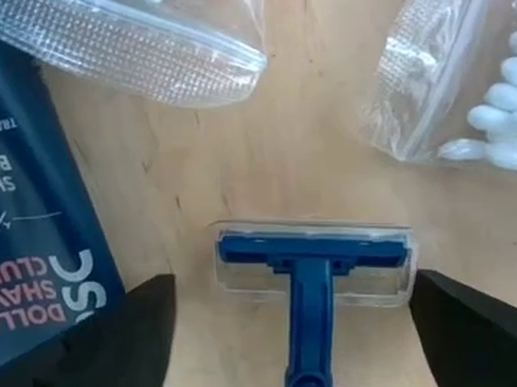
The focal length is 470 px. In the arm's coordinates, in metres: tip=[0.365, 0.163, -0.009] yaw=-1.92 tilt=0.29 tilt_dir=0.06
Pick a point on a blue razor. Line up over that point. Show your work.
Blue razor: at (306, 321)
Spot straight below the gripper: (307, 299)
Gap right in the picture ≈ 0.000 m
Gap up in the picture ≈ -0.001 m
Picture right, in the arm's axes = (cos(yaw), sin(yaw)) = (cos(-1.92), sin(-1.92)) = (-0.342, -0.940)
Picture up, in the arm's axes = (-sin(yaw), cos(yaw)) = (0.940, -0.342)
Move = gap right × picture right + gap up × picture up = 0.000 × (-0.342, -0.940) + (-0.001) × (0.940, -0.342) = (-0.001, 0.000) m
New position = tip + move = (0.365, 0.163) + (-0.001, 0.000) = (0.364, 0.163) m
Length of the move = √((-0.001)² + 0.000²) = 0.001 m
Already lined up (within 0.02 m)? 0.001 < 0.02, so yes
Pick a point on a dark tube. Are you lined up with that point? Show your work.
Dark tube: at (5, 236)
Spot straight below the gripper: (307, 299)
Gap right in the picture ≈ -0.065 m
Gap up in the picture ≈ 0.015 m
Picture right, in the arm's axes = (cos(yaw), sin(yaw)) = (cos(-1.92), sin(-1.92)) = (-0.342, -0.940)
Picture up, in the arm's axes = (-sin(yaw), cos(yaw)) = (0.940, -0.342)
Move = gap right × picture right + gap up × picture up = -0.065 × (-0.342, -0.940) + 0.015 × (0.940, -0.342) = (0.036, 0.056) m
New position = tip + move = (0.365, 0.163) + (0.036, 0.056) = (0.401, 0.219) m
Length of the move = √(0.036² + 0.056²) = 0.067 m
Lined up (within 0.02 m)? 0.067 ≥ 0.02, so no
